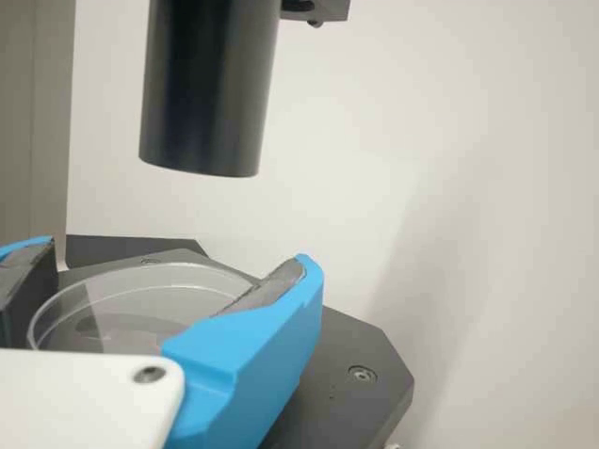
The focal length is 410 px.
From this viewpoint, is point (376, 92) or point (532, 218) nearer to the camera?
point (532, 218)

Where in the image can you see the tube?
(210, 84)

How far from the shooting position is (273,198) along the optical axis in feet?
1.951

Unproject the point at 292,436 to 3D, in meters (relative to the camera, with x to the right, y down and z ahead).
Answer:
(-0.002, 0.054, 0.105)

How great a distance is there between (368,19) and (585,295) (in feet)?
1.149

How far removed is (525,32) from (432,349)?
316mm

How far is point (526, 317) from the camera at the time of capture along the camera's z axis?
38.4 cm

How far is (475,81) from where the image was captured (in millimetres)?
385

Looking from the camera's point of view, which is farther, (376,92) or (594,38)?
(376,92)

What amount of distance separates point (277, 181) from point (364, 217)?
0.157m

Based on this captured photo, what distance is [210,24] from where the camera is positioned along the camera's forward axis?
4.64 inches

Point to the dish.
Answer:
[130, 305]

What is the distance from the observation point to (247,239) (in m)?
0.634

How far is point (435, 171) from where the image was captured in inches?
16.41

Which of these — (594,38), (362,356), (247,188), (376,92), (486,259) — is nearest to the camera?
(362,356)

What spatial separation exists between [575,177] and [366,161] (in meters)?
0.207

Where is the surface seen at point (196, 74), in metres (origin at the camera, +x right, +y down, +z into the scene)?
(-0.031, -0.044, 0.122)

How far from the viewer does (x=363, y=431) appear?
0.111 m

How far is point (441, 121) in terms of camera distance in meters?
0.411

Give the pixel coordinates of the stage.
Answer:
[357, 361]
